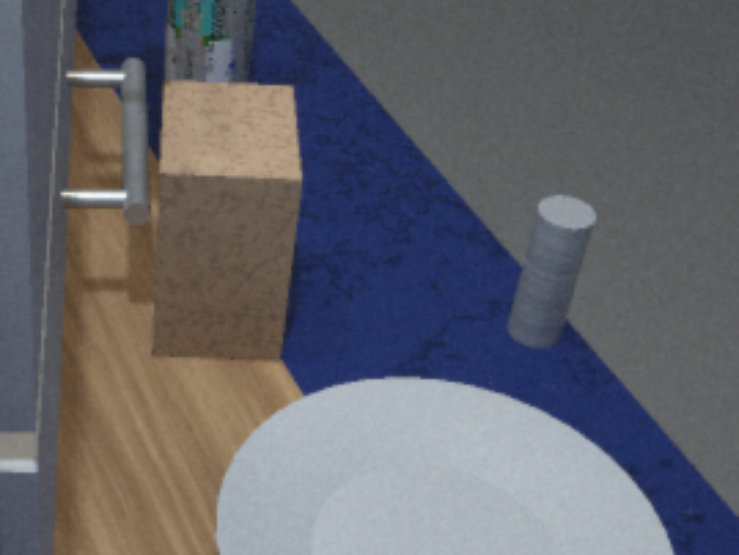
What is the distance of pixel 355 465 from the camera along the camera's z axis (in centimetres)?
51.9

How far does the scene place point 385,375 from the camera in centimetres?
57.2

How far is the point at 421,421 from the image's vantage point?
53.6 centimetres

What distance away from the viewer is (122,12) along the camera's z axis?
2.602 ft

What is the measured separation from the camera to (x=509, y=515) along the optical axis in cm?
51.4

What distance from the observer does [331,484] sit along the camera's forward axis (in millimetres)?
510

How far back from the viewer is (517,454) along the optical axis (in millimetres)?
530

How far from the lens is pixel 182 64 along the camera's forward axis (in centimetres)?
69.4
